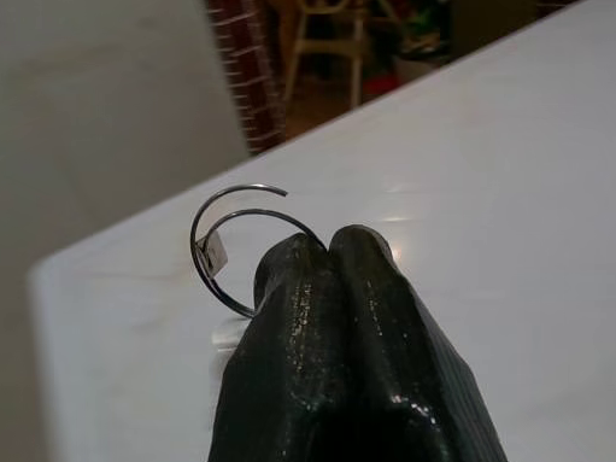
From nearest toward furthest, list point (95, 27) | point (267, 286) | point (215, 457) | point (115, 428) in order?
point (215, 457)
point (267, 286)
point (115, 428)
point (95, 27)

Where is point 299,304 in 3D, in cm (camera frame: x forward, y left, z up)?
(7.0, 0.1, -1.0)

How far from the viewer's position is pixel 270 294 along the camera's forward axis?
76 millimetres

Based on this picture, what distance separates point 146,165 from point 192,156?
0.083 metres

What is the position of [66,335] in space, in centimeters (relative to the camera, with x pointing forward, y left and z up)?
(33.0, 16.6, -7.2)

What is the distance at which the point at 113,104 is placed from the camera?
807 millimetres

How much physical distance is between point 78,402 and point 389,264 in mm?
261

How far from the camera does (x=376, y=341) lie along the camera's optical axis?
65 millimetres

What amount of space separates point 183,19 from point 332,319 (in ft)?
2.793

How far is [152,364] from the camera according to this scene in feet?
0.941

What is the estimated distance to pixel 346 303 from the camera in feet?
0.245

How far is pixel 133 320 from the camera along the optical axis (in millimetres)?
325

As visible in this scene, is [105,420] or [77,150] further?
[77,150]

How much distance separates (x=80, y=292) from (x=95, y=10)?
598 mm

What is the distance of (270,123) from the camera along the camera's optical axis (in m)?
0.894

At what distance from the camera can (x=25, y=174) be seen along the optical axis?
0.795 metres

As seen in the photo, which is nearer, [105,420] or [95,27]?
[105,420]
